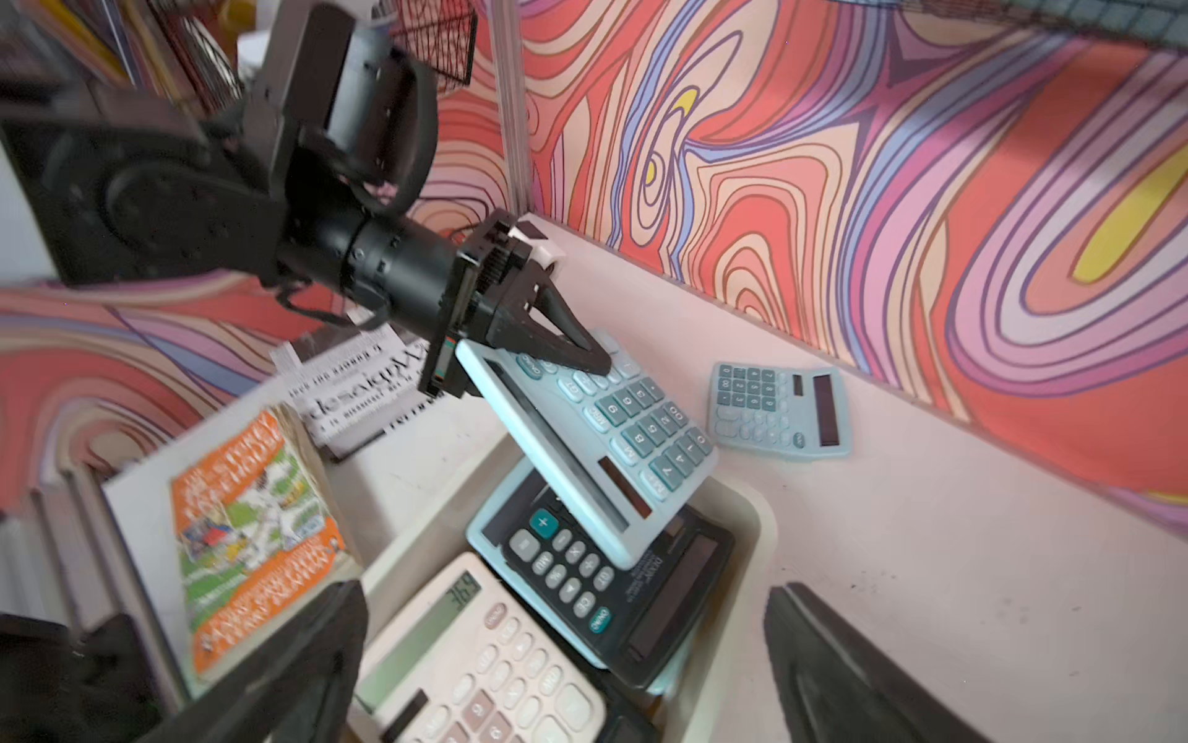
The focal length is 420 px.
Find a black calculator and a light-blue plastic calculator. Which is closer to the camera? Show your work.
Black calculator: pixel (624, 615), depth ≈ 28.4 cm
Light-blue plastic calculator: pixel (777, 411), depth ≈ 49.7 cm
Compare the depths: 28.4 < 49.7
Closer to the camera: black calculator
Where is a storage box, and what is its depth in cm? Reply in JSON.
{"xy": [430, 543], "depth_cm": 30.3}
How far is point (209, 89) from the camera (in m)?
0.334
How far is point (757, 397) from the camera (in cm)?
51.1
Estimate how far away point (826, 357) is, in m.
0.591
